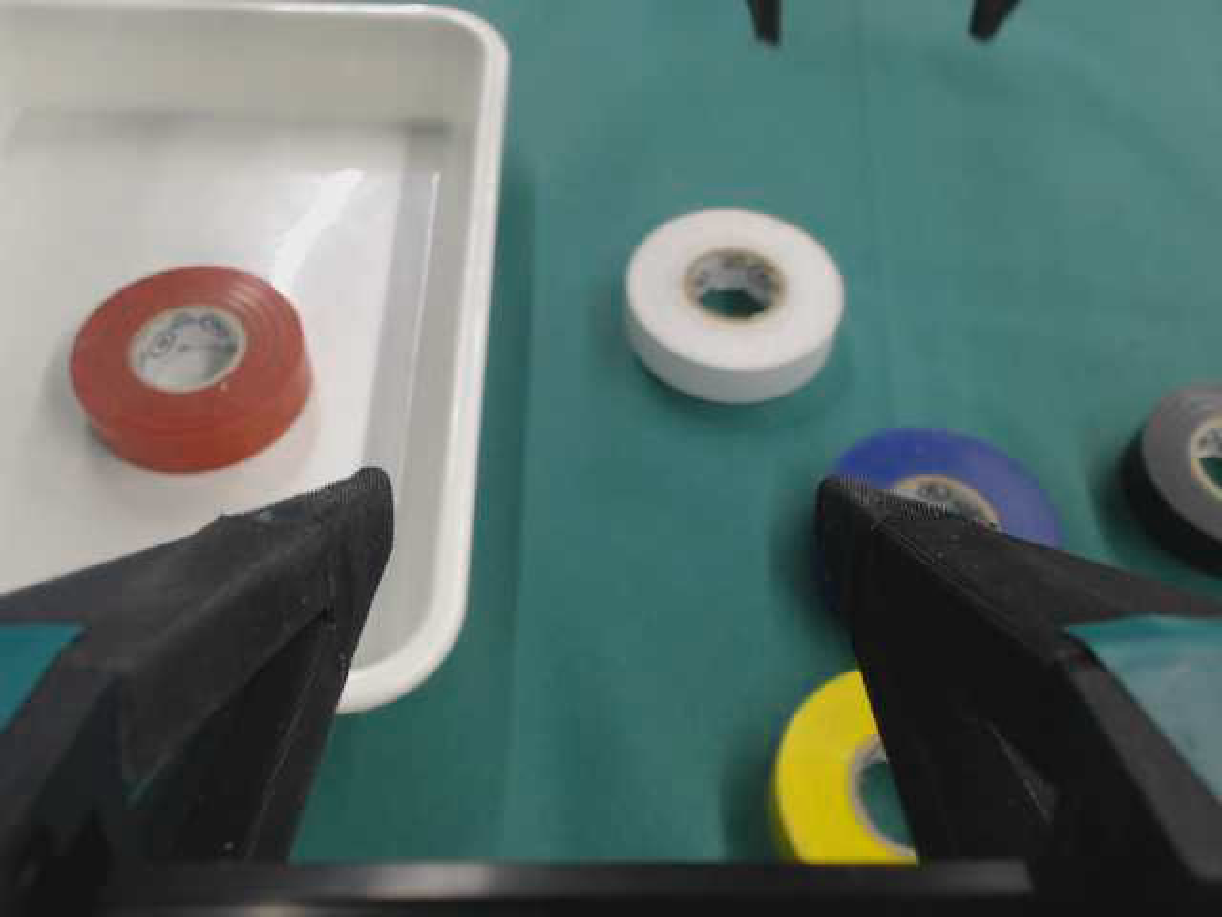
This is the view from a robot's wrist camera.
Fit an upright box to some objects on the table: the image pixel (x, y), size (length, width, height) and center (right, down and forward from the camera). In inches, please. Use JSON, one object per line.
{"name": "white tape roll", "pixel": [797, 287], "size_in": [3.0, 2.9, 0.8], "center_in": [1.7, -2.1, 16.9]}

